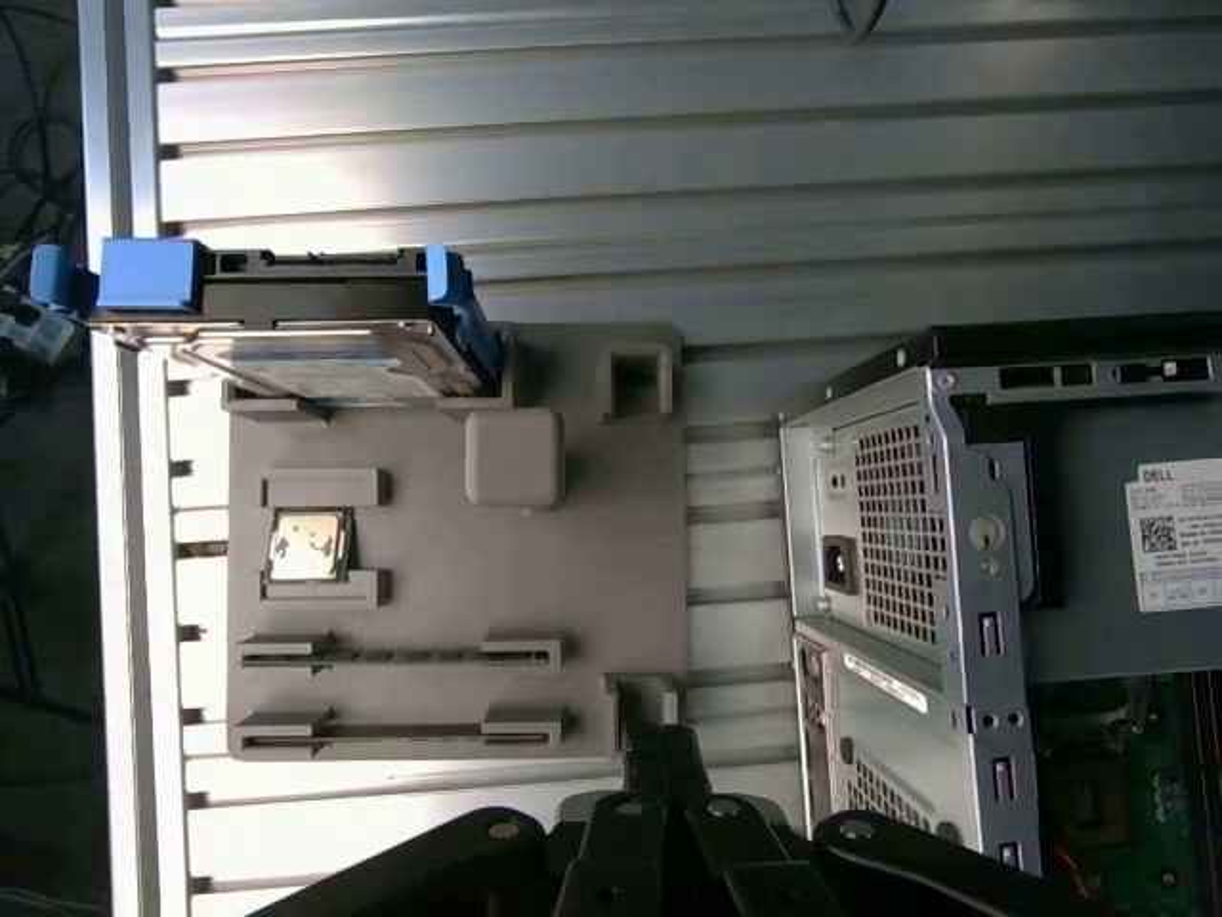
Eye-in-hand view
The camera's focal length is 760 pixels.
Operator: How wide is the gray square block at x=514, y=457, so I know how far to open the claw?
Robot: approximately 1 inch
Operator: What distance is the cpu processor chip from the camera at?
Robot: approximately 14 inches
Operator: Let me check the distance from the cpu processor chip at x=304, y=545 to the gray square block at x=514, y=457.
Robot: approximately 7 inches
